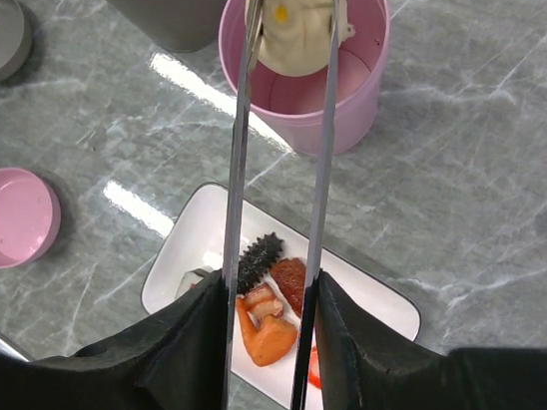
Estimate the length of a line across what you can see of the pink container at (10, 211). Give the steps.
Physical size ≈ 11.1 cm
Opposite edges: (9, 168), (9, 266)
Size in pixels = 266 - 168 = 98 px
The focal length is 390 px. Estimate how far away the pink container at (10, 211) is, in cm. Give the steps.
Distance = focal length × physical size / size in pixels = 390 × 11.1 / 98 = 44.2 cm
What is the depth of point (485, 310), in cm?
36.9
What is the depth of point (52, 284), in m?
0.456
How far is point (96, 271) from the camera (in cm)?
44.4
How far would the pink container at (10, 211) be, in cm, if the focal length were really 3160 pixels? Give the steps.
Distance = focal length × physical size / size in pixels = 3160 × 11.1 / 98 = 357.9 cm
